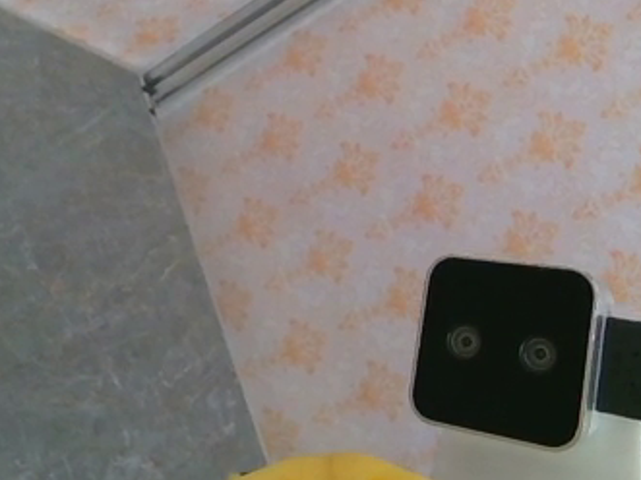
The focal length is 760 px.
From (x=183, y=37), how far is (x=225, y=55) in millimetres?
50

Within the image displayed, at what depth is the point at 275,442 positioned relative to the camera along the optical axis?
775 millimetres

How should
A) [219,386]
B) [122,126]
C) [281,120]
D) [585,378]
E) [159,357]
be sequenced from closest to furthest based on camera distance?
[585,378] < [159,357] < [219,386] < [122,126] < [281,120]

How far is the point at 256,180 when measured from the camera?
32.39 inches

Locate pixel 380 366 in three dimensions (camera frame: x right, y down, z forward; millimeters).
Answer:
(58, 122, 740)

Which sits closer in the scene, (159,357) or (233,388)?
(159,357)

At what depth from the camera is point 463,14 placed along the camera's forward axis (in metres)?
0.74

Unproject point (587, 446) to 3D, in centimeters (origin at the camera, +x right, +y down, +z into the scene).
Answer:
(6.2, 4.8, 17.7)

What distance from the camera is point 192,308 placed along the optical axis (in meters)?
0.69

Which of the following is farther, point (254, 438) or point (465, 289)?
point (254, 438)

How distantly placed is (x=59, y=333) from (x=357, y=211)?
0.34 meters

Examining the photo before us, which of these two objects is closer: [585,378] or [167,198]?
[585,378]

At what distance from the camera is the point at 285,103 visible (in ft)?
2.69

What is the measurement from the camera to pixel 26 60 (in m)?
0.64

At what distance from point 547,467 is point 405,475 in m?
0.11

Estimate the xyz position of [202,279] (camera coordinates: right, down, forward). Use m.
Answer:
(-0.113, 0.038, 0.731)

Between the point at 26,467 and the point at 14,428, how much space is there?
0.02 metres

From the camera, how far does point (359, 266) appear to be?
2.497 ft

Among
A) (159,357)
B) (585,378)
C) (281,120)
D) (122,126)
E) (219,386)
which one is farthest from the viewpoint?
(281,120)

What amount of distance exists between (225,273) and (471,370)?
2.149ft

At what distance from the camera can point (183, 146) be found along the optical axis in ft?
2.85

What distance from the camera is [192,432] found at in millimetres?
609

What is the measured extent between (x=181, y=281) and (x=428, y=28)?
0.35 metres
